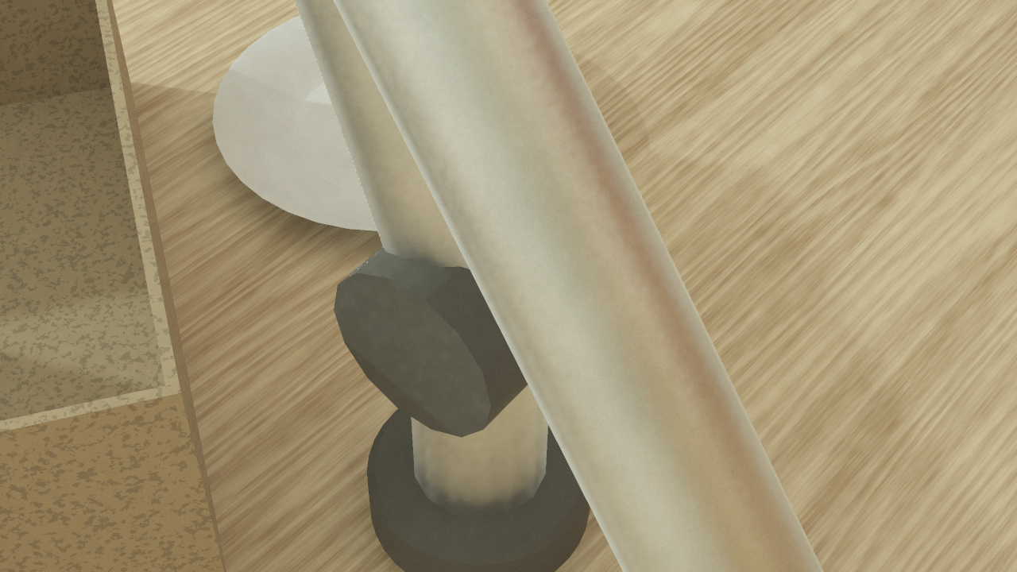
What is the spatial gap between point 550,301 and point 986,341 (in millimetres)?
408

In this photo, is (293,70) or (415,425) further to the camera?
(293,70)

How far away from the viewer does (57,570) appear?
2.002ft

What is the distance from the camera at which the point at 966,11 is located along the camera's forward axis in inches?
39.25

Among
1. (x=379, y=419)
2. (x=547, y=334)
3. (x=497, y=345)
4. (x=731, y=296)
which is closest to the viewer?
(x=547, y=334)

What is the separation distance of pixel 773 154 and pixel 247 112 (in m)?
0.319

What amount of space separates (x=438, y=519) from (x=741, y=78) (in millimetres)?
403

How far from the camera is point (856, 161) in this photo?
0.895 m

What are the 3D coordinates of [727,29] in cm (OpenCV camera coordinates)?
(14.4, -16.9, 98.1)

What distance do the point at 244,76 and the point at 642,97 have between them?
0.247 m

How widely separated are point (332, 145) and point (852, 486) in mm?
367

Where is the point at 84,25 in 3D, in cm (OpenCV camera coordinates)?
(-25.4, -15.6, 89.2)

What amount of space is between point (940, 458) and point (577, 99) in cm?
36.5

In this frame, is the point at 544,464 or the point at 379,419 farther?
the point at 379,419

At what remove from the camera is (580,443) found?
0.490 metres

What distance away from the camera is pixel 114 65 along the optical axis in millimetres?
682

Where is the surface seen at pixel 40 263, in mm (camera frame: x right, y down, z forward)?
(-260, -13, 826)

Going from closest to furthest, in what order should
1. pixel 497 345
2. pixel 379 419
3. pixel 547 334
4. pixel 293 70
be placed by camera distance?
pixel 547 334, pixel 497 345, pixel 379 419, pixel 293 70

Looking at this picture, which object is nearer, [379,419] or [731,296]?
[379,419]

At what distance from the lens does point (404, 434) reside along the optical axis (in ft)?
2.329

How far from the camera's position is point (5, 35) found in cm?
88.1

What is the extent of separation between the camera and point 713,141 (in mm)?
906

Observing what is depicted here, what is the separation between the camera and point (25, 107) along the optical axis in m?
0.915
